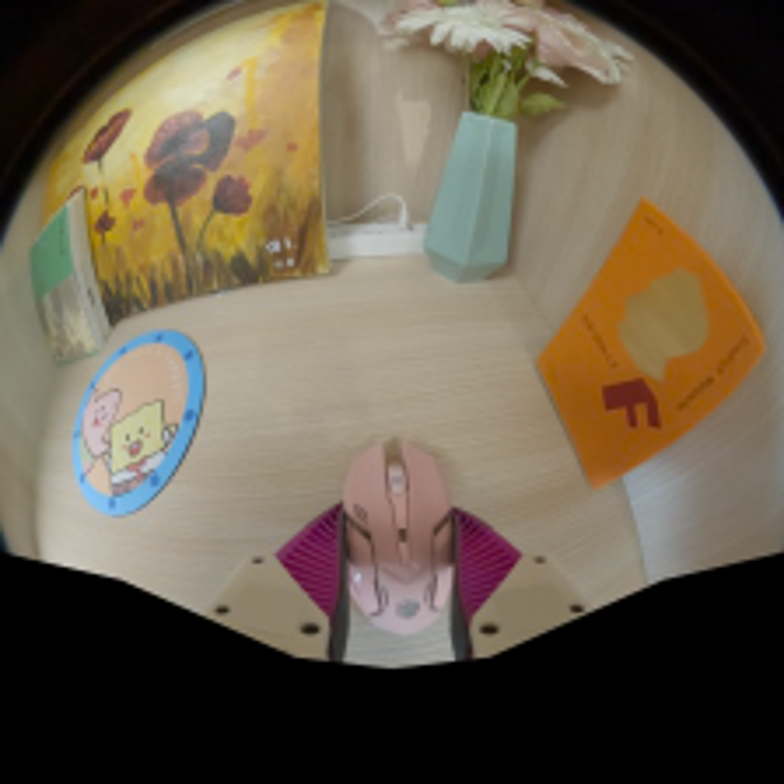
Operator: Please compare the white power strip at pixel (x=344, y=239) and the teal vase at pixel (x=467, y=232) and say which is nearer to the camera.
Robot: The teal vase
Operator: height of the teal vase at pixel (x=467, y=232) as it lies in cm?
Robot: ~17.7 centimetres
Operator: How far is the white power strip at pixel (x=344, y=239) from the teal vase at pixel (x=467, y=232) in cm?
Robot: ~15.0 centimetres
